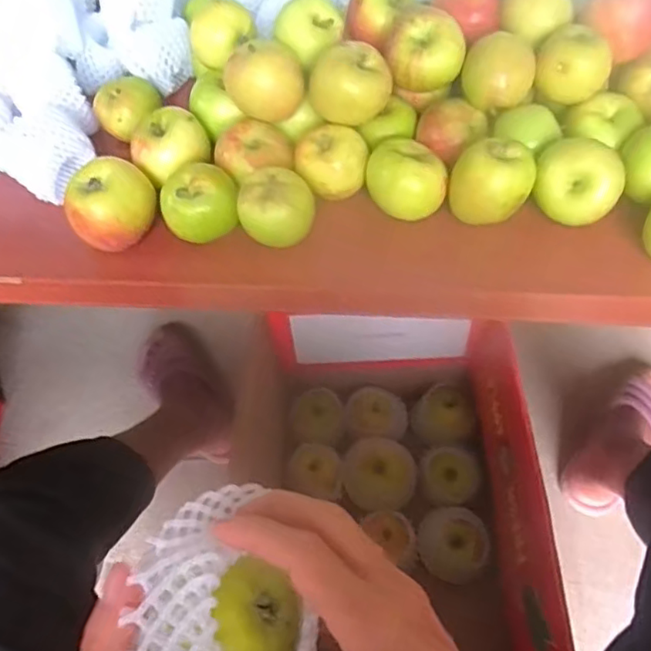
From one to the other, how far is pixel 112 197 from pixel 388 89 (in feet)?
0.771

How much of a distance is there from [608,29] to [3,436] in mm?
900

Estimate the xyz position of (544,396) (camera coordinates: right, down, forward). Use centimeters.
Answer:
(31.3, 10.2, 86.9)

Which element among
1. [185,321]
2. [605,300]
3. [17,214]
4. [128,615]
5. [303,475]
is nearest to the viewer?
[128,615]

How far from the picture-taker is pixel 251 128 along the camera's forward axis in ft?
1.671

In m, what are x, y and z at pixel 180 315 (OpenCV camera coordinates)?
(-0.235, -0.016, 0.985)

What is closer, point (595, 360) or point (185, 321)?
point (595, 360)

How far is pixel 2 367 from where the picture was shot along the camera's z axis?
3.150ft

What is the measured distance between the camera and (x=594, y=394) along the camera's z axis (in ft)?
2.932

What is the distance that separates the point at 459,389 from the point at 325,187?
388 millimetres

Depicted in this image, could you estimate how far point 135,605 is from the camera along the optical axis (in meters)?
0.226

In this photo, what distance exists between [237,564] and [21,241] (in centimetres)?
44.8

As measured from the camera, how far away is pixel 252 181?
1.532 feet

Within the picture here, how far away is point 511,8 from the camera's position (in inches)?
20.53

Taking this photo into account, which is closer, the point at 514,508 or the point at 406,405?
the point at 514,508

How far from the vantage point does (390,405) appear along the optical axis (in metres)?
0.804

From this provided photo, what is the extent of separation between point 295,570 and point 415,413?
0.584 meters

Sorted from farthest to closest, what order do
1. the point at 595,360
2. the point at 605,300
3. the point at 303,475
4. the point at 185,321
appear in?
the point at 185,321 > the point at 595,360 > the point at 303,475 > the point at 605,300

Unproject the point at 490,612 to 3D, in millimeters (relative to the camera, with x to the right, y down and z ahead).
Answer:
(185, 320, 678)

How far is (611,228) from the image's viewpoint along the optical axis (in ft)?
1.623

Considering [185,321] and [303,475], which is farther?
[185,321]

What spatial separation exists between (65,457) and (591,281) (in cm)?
50.9

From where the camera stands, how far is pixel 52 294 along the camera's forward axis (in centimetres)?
52.5
